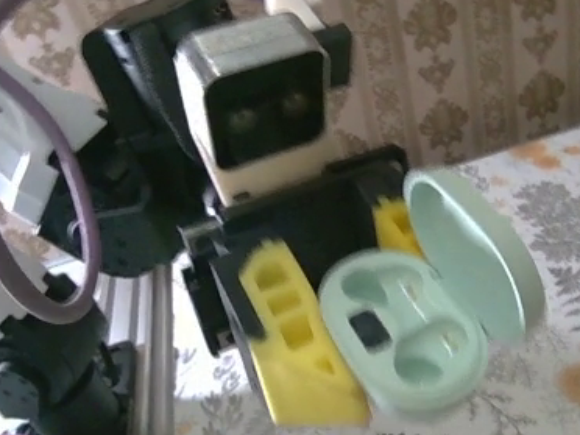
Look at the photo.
camera to pixel (420, 14) distance pls
Measure in centimeters. Answer in a sentence.
Answer:
The distance between the camera and pixel (420, 14) comes out to 72.5 cm.
Tell me how far into the scene pixel (367, 292) sits, measured from the camera. Measure in centimeters. Tell me briefly.
Answer:
The picture puts pixel (367, 292) at a depth of 19.2 cm.
From this vantage point, how far off is pixel (69, 70) in centimeters? Tell me briefly.
Answer:
Measured from the camera, pixel (69, 70) is 69.8 cm away.
please estimate depth for the case at (406, 331)
Measure in centimeters. Answer in a sentence.
Answer:
The picture puts the case at (406, 331) at a depth of 17.3 cm.
Find out if pixel (449, 114) is farther than 150 cm from the camera
Answer:
nope
